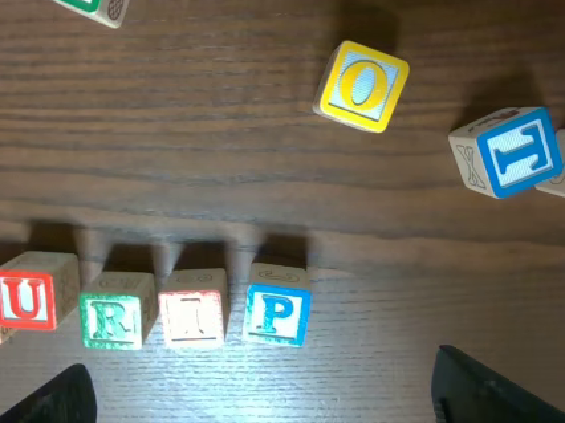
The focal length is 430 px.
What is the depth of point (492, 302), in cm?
23.1
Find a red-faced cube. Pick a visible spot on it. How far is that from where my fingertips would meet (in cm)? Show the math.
Where the fingertips would meet: pixel (249, 393), depth ≈ 9.5 cm
Red-faced cube: pixel (37, 279), depth ≈ 20.6 cm
Ahead = object depth - fingertip depth = 20.6 - 9.5 = 11.1 cm
Right of the fingertips ≈ -10.2 cm
Down from the fingertips ≈ -1.4 cm
Distance = sqrt(ahead^2 + right^2 + down^2) = sqrt(11.1^2 + (-10.2)^2 + (-1.4)^2) = 15.1 cm
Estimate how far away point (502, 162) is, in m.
0.182
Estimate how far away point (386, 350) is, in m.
0.241
